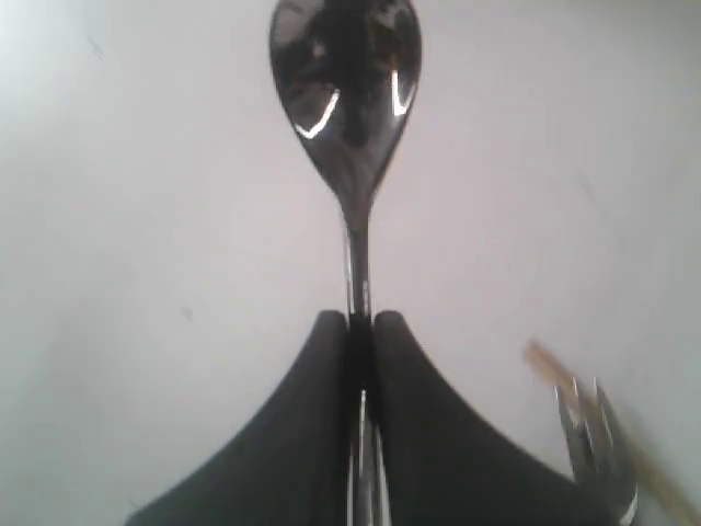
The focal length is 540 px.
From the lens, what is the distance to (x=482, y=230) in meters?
0.26

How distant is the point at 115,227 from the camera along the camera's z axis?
284mm

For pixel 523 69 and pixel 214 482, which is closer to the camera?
pixel 214 482

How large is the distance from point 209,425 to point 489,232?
0.517ft

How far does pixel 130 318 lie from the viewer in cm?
27.0

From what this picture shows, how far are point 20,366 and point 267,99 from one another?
18.4 cm

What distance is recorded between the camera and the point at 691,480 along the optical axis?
21.8 cm

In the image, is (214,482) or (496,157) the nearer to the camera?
(214,482)

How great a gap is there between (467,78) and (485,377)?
0.482ft

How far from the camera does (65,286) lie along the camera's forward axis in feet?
0.91

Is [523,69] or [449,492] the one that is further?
[523,69]

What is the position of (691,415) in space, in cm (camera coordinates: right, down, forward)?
(14.1, 7.2, 22.3)

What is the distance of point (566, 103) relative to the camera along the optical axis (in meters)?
0.26

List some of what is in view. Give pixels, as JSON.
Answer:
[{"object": "steel spoon", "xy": [345, 66]}]

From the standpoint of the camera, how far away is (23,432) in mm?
260

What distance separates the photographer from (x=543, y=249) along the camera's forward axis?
0.25 m

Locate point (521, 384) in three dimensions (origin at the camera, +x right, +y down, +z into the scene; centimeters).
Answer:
(7.5, 6.3, 23.7)

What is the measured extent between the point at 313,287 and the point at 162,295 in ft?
0.25
